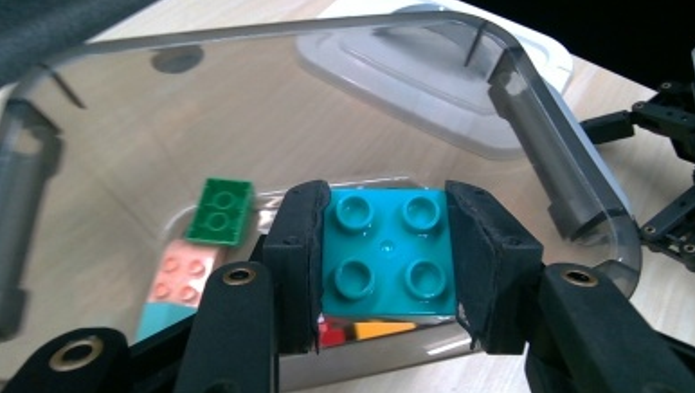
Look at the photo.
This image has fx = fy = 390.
farther one between the spot at pixel 2,191 and the spot at pixel 548,321 = spot at pixel 2,191
estimated 3D distance, the spot at pixel 2,191 to the spot at pixel 182,240 (cm) = 10.9
depth to the spot at pixel 2,76 (cm) = 124.4
point-to-point distance the spot at pixel 2,76–the spot at pixel 83,58 (cm) = 147.9
